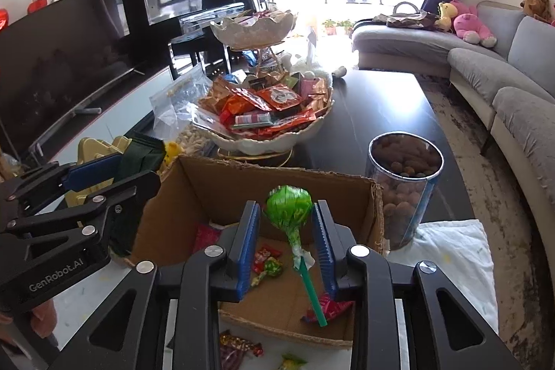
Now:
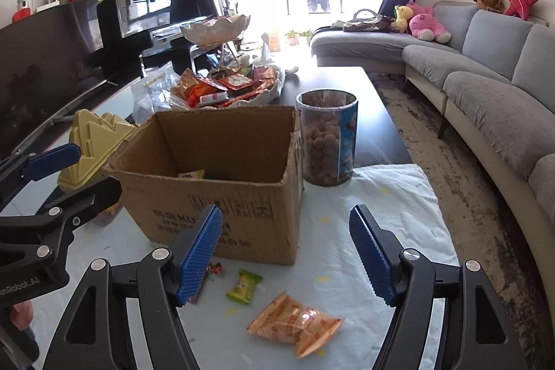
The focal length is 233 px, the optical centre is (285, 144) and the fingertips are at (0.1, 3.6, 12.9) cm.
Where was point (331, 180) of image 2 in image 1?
[392, 245]
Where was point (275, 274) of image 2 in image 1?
[321, 357]
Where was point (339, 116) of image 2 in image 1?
[424, 187]
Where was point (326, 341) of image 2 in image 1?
out of view
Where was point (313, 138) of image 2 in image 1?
[384, 203]
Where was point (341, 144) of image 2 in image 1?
[415, 213]
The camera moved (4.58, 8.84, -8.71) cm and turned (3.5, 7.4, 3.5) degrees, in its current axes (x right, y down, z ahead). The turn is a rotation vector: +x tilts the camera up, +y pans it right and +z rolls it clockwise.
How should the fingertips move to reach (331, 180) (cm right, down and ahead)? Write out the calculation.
Same point in image 1: (392, 245)
Lens distortion: too large to triangulate
Depth ≈ 37.0 cm
Right of the camera = (x − centre x) × depth / focal length = (331 − 285) × 37.0 / 233 = 7.3 cm
Down from the camera = (y − centre y) × depth / focal length = (180 − 144) × 37.0 / 233 = 5.7 cm
From the fingertips = (right, down, depth) − fingertips = (7.3, 5.7, 37.0) − (0.1, 3.6, 12.9) = (7.2, 2.1, 24.1) cm
If I closed now, would that point be between the fingertips? no
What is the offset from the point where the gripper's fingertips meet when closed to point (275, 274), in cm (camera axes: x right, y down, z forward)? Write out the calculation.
Same point in image 1: (321, 357)
Lens distortion: too large to triangulate
Depth ≈ 25.4 cm
Right of the camera ≈ -1.3 cm
Down from the camera ≈ 15.9 cm
From the fingertips = (right, down, depth) − fingertips = (-1.3, 15.9, 25.4) − (0.1, 3.6, 12.9) = (-1.4, 12.3, 12.5) cm
If I closed now, would that point be between the fingertips? no
